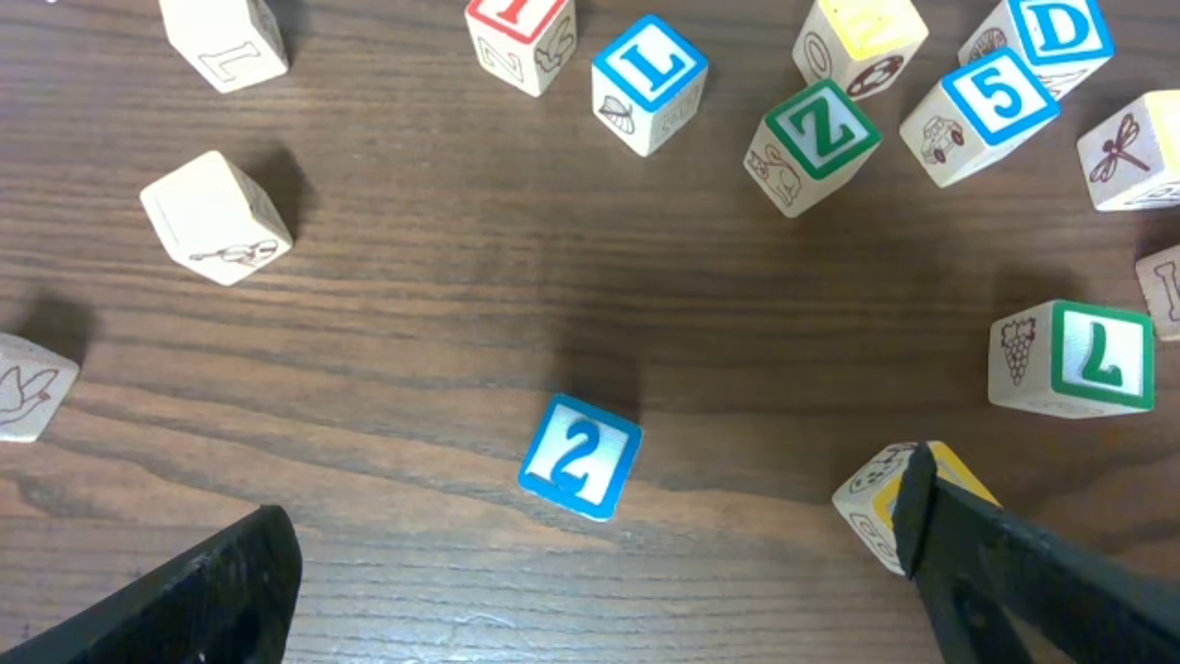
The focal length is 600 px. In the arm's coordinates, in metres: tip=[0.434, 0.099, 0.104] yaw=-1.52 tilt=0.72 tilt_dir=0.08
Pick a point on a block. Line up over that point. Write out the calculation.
Block: pixel (649, 72)
Where the gripper would land: (592, 527)
Error right in the picture: about 0.020 m
Error up in the picture: about 0.151 m
Picture right, in the arm's axes = (cos(yaw), sin(yaw)) = (cos(-1.52), sin(-1.52)) = (0.051, -0.999)
Picture up, in the arm's axes = (-sin(yaw), cos(yaw)) = (0.999, 0.051)
Move = error right * picture right + error up * picture up = 0.020 * (0.051, -0.999) + 0.151 * (0.999, 0.051) = (0.152, -0.012) m
Goal = tip + move = (0.434, 0.099) + (0.152, -0.012) = (0.586, 0.087) m
Distance to move = sqrt(0.152^2 + (-0.012)^2) = 0.152 m
Lined up already (within 0.02 m)? 0.152 >= 0.02, so no
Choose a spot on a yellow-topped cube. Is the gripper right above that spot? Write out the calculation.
Yellow-topped cube: pixel (861, 35)
Where the gripper would land: (592, 527)
Error right in the picture: about 0.095 m
Error up in the picture: about 0.166 m
Picture right, in the arm's axes = (cos(yaw), sin(yaw)) = (cos(-1.52), sin(-1.52)) = (0.051, -0.999)
Picture up, in the arm's axes = (-sin(yaw), cos(yaw)) = (0.999, 0.051)
Move = error right * picture right + error up * picture up = 0.095 * (0.051, -0.999) + 0.166 * (0.999, 0.051) = (0.171, -0.086) m
Goal = tip + move = (0.434, 0.099) + (0.171, -0.086) = (0.605, 0.013) m
Distance to move = sqrt(0.171^2 + (-0.086)^2) = 0.191 m
Lined up (within 0.02 m)? 0.191 >= 0.02, so no
